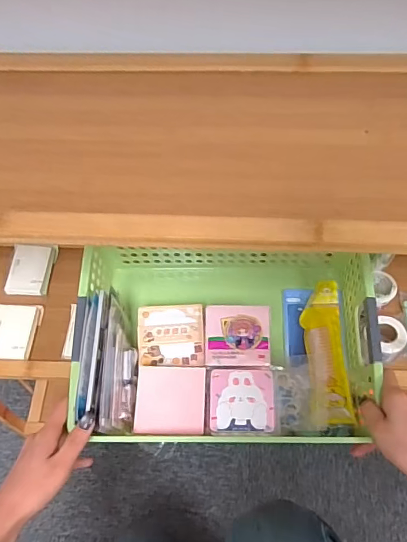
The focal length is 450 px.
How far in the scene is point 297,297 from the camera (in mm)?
598

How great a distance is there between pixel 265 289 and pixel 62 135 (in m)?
0.323

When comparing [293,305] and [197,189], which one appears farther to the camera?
[293,305]

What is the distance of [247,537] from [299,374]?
19.7 centimetres

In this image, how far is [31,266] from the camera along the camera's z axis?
66.9 centimetres

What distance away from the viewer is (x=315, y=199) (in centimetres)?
36.1

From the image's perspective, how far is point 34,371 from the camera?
0.583 meters

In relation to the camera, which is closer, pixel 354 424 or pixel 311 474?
pixel 354 424

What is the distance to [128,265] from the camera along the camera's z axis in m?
0.637

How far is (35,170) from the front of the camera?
0.394 meters

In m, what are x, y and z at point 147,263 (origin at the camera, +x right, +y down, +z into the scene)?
(-0.074, -0.006, 0.622)

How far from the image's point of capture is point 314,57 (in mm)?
472

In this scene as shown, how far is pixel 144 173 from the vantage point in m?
0.392

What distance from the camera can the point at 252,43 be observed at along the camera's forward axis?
67.2cm

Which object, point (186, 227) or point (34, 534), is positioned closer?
point (186, 227)

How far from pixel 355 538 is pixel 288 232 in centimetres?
73.9

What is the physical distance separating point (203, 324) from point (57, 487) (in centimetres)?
24.6

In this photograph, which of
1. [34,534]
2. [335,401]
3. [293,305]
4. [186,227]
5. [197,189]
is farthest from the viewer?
[34,534]

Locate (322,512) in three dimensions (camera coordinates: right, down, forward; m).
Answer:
(0.237, 0.479, 0.814)

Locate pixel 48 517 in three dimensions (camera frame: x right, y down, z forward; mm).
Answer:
(-305, 485, 822)

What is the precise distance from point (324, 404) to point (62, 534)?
2.065 ft

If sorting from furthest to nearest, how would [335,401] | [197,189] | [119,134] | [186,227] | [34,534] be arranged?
1. [34,534]
2. [335,401]
3. [119,134]
4. [197,189]
5. [186,227]

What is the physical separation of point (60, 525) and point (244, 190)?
2.542 feet
